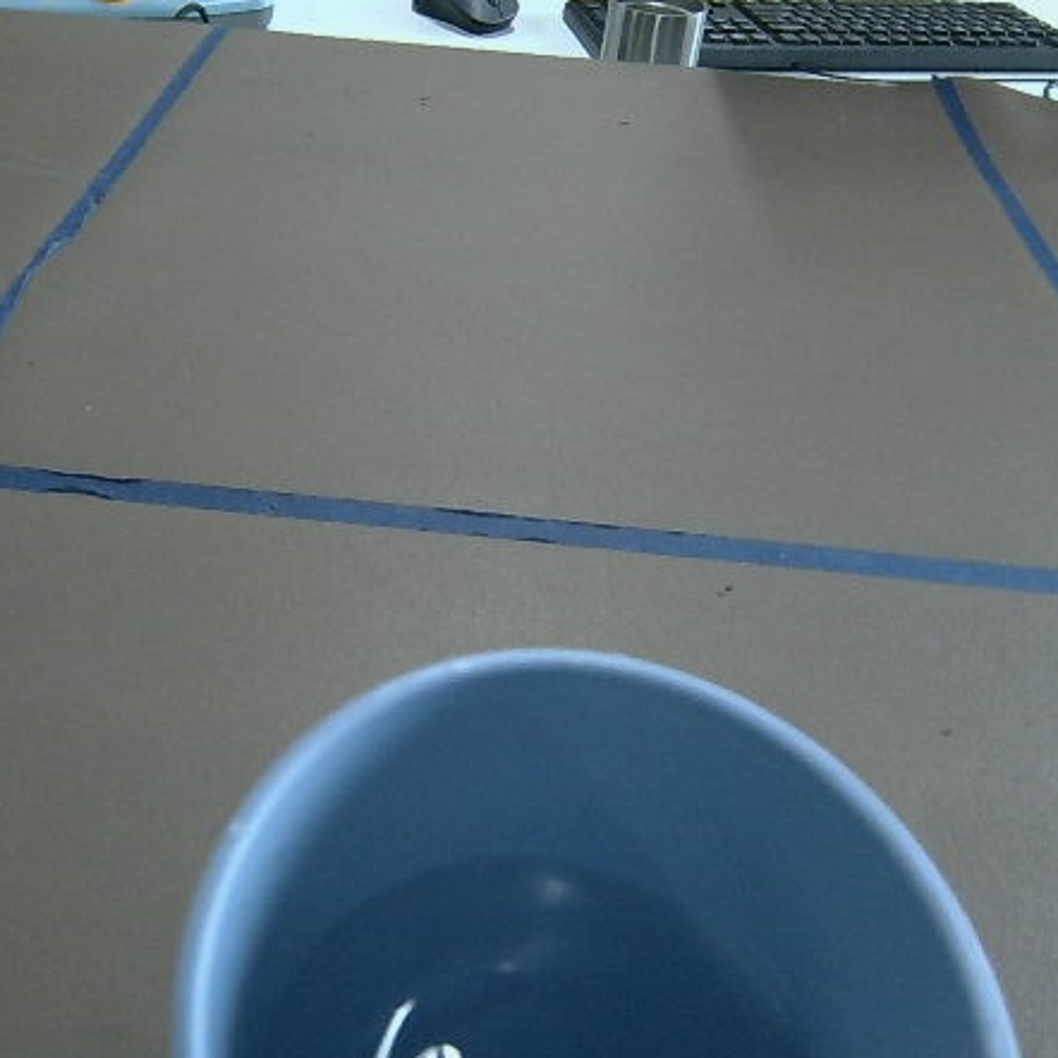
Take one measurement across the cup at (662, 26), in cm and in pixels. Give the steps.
Actual size ≈ 5.5 cm
Opposite edges: (605, 23), (701, 29)
Size in the image = √((701 − 605)² + (29 − 23)²) = 96 px
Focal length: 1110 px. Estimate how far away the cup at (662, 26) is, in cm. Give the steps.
Depth = focal length × actual size / size in the image = 1110 × 5.5 / 96 = 63.6 cm
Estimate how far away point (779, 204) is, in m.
0.488
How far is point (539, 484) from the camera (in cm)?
33.3
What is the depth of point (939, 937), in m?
0.143
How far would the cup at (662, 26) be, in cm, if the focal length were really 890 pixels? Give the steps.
Depth = focal length × actual size / size in the image = 890 × 5.5 / 96 = 51.0 cm
